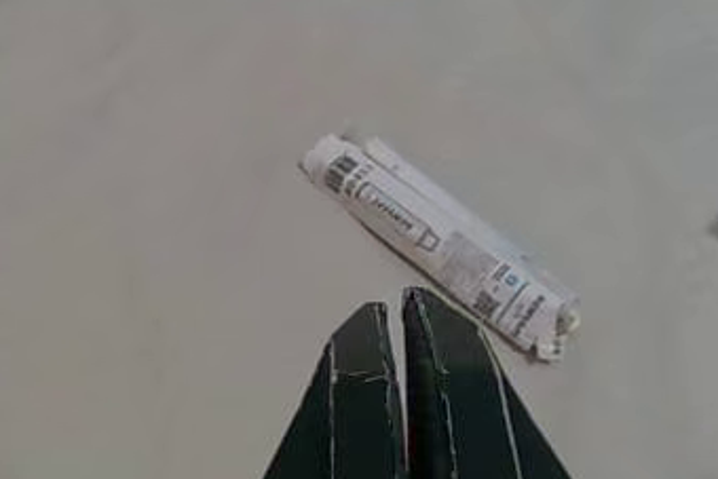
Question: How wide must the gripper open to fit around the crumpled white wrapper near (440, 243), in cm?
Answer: 3.5

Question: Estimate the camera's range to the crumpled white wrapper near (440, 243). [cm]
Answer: 38.0

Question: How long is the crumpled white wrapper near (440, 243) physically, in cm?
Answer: 14.7

